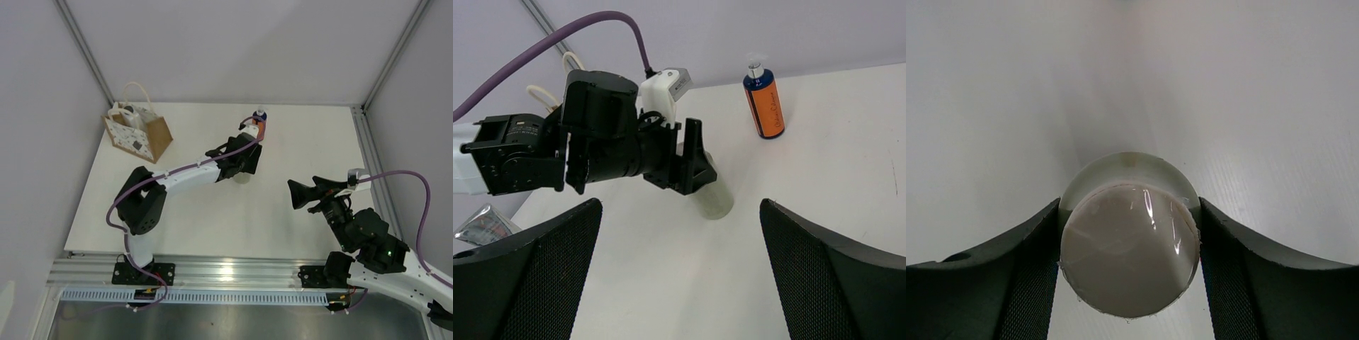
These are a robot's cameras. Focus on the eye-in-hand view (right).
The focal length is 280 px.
Where along the depth axis is the cream-white cylinder at pixel (x=1128, y=257), counting from the camera? Reply in plain English.
3.8 in from the camera.

